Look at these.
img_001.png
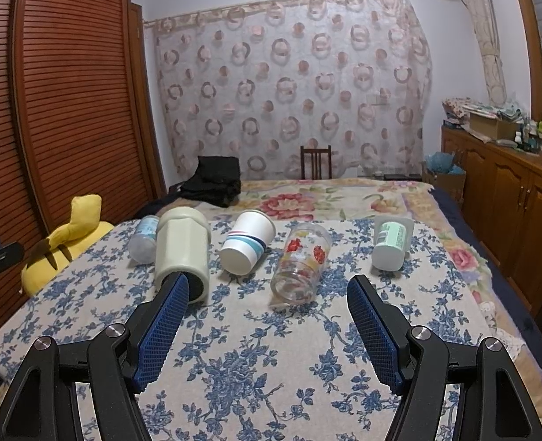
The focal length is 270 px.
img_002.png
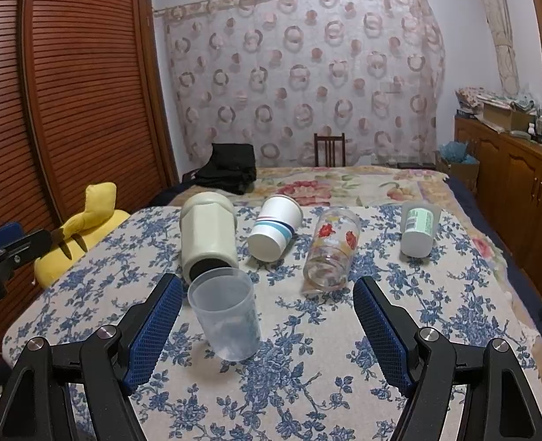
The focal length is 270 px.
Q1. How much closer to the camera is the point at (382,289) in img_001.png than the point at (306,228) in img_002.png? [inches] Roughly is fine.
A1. 5

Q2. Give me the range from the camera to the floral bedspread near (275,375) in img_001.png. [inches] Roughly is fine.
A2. 9

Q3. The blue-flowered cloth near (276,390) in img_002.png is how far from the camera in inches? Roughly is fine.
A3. 8

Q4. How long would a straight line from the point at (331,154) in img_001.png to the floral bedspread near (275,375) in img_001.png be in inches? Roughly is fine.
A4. 81

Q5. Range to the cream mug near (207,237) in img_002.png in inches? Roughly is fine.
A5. 13

